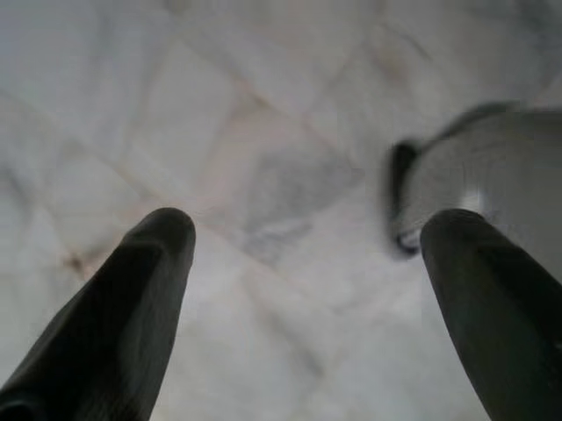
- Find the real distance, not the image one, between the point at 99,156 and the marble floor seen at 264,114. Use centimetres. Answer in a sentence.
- Going straight from the point at 99,156 to the marble floor seen at 264,114 covers 31.0 centimeters.
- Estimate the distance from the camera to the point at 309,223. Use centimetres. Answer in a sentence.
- Looking through the camera, the point at 309,223 is about 61.0 centimeters away.
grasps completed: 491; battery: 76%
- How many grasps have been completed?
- 491 grasps have been completed.
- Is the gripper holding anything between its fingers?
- No, there is nothing held between the fingers.
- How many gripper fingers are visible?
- Two
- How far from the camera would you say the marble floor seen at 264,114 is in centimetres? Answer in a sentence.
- The camera depth at the marble floor seen at 264,114 is 58.4 centimeters.
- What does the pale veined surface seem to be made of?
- Marble or marble-look tile
